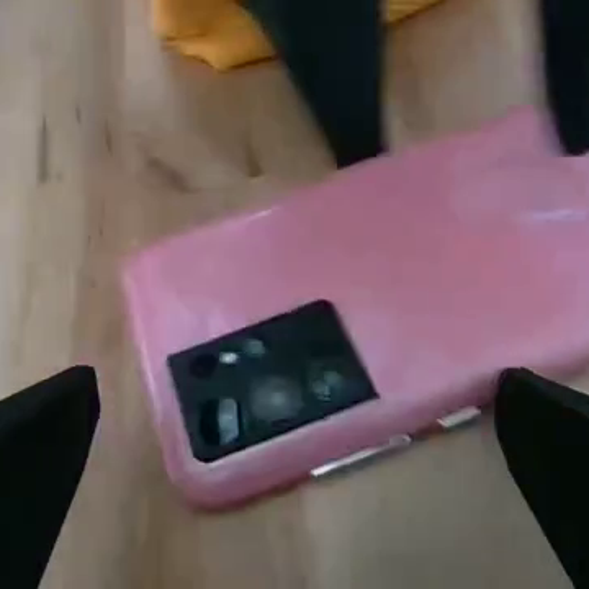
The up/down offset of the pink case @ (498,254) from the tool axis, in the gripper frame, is 0.8 inches up.
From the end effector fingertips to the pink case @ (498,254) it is 2.5 inches.
